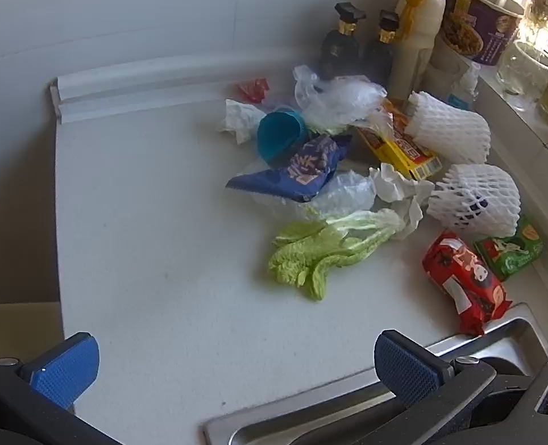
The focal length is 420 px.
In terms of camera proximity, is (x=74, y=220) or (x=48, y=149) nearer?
(x=74, y=220)

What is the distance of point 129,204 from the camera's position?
0.442 meters

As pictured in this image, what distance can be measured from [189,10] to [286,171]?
10.66 inches

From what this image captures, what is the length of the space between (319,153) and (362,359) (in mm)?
205

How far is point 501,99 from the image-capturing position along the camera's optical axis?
0.510 metres

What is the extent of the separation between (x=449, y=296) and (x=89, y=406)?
0.372m

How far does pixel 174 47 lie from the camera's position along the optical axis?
0.520m

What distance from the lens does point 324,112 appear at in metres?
0.437

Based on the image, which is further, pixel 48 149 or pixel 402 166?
pixel 48 149

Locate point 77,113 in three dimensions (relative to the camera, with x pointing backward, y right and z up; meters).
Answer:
(-0.518, -0.265, 0.150)

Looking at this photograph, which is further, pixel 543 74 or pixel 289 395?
pixel 543 74

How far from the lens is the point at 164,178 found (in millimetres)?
473

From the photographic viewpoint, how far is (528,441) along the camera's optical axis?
0.055 m

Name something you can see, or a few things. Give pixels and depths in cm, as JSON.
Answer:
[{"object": "sink", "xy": [327, 415], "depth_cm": 35.5}, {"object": "small green packet", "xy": [509, 247], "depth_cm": 45.1}, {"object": "crumpled tissue", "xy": [239, 119], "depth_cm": 51.1}, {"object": "teal cup", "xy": [279, 133], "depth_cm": 49.5}, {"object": "blue snack bag", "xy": [293, 176], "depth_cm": 36.5}, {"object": "red wrapper", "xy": [464, 281], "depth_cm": 39.6}]

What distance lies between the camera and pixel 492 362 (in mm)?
404

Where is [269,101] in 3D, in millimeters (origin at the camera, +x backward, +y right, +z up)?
(-580, -5, 170)

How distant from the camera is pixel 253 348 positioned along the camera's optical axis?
365 mm

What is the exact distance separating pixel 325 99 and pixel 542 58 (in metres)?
0.345
